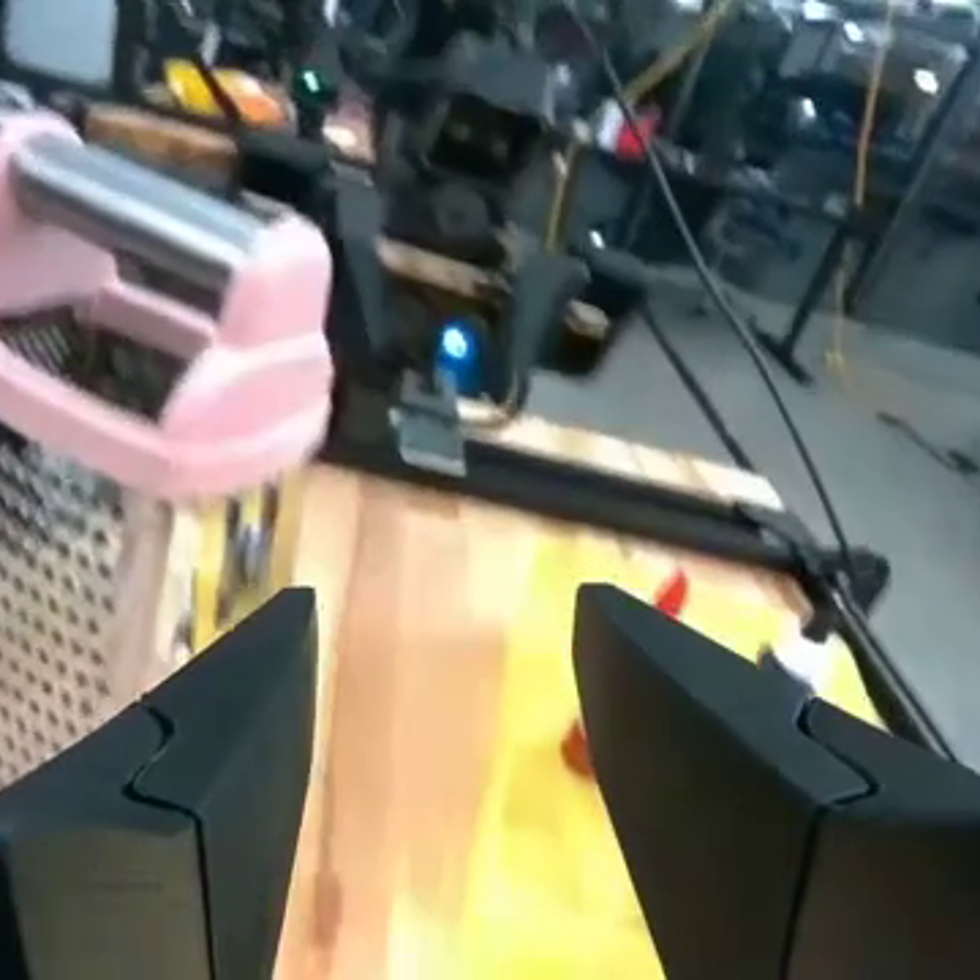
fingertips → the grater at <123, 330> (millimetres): 235
